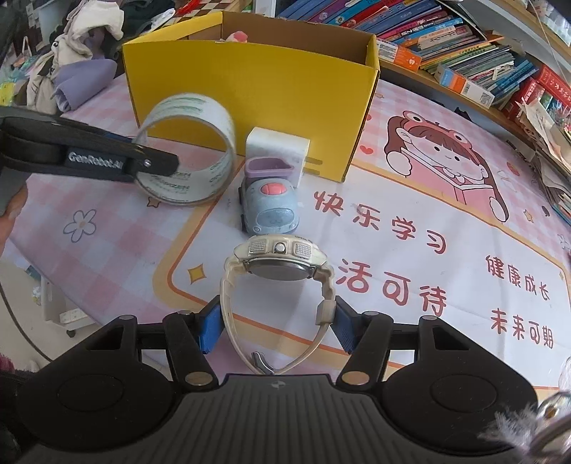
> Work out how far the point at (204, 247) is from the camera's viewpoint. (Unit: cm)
20.0 cm
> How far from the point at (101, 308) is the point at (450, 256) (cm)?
30.3 cm
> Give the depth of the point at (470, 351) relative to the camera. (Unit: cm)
5.8 cm
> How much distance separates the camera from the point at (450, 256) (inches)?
8.5 in
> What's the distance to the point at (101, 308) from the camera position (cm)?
16.1 cm
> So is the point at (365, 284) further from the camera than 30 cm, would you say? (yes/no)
no
